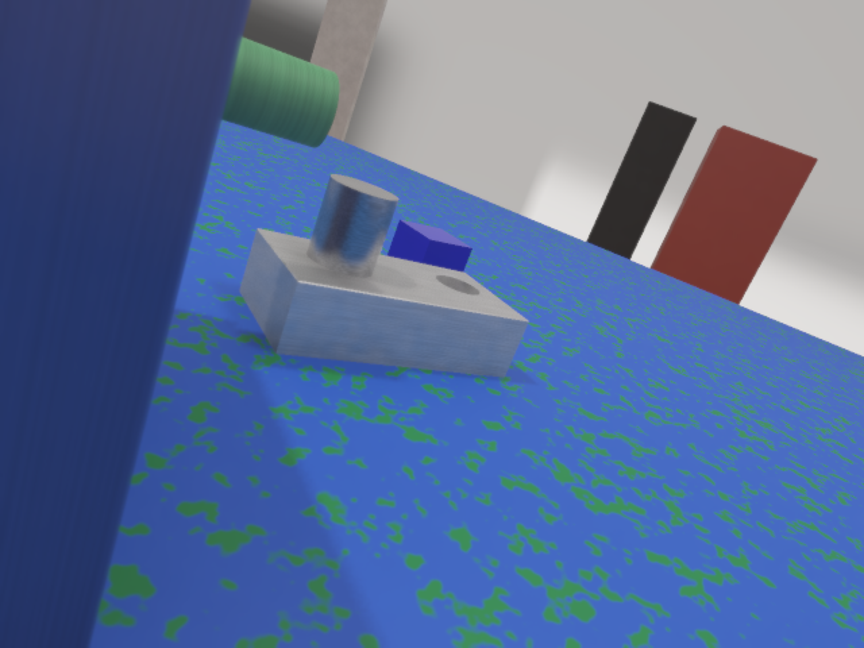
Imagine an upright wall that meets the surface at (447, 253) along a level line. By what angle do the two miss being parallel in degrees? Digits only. 0
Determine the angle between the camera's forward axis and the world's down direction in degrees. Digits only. 72
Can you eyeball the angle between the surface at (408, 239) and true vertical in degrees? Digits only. 0
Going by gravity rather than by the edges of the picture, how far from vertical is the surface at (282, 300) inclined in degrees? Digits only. 0
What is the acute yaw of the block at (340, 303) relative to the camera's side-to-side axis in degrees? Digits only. 29
